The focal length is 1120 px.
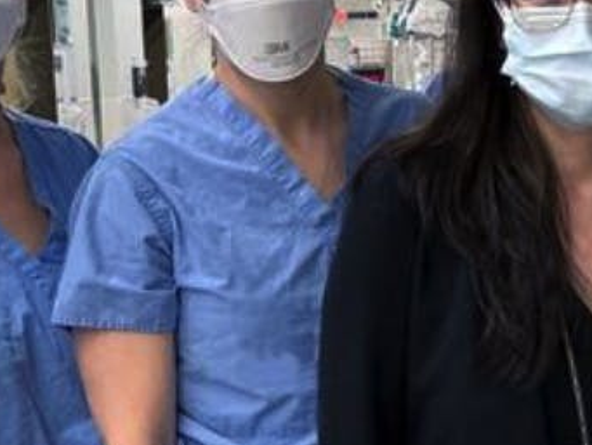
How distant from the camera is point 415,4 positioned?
444 cm

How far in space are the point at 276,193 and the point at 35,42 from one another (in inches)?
203

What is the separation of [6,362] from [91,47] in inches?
278

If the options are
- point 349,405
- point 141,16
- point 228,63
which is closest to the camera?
point 349,405

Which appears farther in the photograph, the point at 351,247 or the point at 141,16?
the point at 141,16

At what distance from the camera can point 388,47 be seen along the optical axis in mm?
6313

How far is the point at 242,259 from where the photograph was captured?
44.6 inches

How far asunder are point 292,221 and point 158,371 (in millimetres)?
199

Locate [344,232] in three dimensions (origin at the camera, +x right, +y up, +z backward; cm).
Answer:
(5, -1, -103)

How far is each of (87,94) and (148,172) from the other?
6.67 m

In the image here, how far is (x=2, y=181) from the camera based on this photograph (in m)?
1.27

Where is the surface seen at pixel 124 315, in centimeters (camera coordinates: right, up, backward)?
(-16, -9, -111)

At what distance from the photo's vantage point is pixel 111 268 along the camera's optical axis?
111 cm

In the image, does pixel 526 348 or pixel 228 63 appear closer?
pixel 526 348

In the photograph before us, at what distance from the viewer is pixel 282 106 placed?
3.98ft

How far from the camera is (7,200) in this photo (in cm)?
127

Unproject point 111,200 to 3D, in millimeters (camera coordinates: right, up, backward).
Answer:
(-182, 22, -1137)

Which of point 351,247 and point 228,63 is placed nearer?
point 351,247

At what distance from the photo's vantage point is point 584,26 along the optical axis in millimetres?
1046

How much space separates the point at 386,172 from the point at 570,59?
207 mm

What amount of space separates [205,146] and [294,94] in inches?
4.7

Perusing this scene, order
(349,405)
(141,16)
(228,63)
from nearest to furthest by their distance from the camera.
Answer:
(349,405)
(228,63)
(141,16)

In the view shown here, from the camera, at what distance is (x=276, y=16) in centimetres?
117
